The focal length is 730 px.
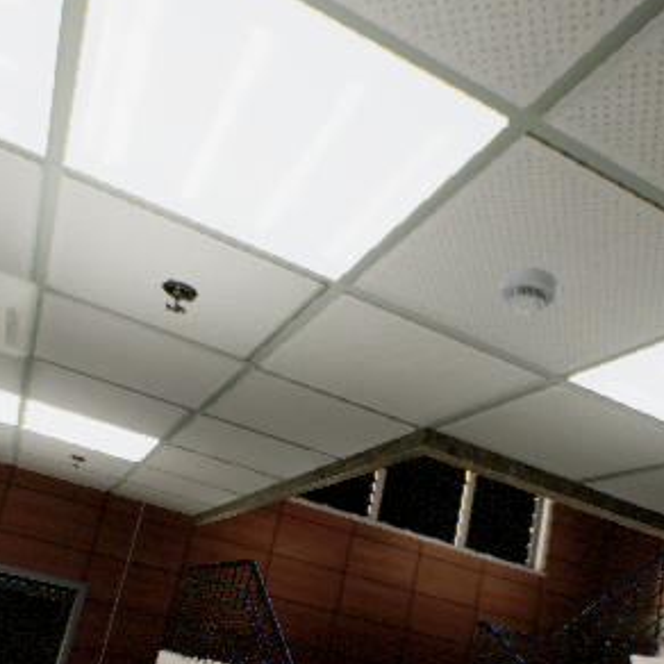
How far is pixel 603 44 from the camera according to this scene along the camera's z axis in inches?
64.5

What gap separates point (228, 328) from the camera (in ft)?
10.5

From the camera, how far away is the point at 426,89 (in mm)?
1818

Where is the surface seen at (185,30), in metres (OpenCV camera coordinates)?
(-0.33, -0.65, 1.81)

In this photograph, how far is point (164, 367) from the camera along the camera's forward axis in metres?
3.81

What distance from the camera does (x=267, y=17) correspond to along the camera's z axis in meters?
1.73

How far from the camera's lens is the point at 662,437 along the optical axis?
3.30 m

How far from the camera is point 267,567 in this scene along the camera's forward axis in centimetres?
824

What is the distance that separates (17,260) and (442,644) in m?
7.74

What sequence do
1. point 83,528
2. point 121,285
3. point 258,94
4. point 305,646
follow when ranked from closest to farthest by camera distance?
point 258,94, point 121,285, point 83,528, point 305,646

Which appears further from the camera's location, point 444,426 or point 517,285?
point 444,426

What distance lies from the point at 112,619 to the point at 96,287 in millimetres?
5507

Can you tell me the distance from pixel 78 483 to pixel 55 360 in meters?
4.04

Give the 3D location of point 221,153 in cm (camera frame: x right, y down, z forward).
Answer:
(-31, -47, 217)

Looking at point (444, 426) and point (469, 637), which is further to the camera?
point (469, 637)

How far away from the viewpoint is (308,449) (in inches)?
183

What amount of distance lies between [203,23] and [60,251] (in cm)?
139

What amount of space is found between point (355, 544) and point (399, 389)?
5.90 meters

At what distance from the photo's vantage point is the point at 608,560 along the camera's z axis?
10189 millimetres

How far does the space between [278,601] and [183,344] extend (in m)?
5.63

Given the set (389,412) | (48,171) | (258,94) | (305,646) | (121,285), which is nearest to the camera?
(258,94)

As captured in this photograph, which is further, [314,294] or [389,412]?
[389,412]

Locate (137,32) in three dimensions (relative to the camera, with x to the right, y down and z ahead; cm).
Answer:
(-45, -66, 185)
